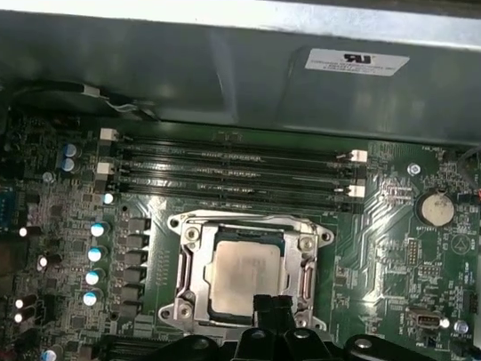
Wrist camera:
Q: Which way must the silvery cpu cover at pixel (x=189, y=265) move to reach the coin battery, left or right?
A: right
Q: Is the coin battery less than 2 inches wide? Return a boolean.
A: True
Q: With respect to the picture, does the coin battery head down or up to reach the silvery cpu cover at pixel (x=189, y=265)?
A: down
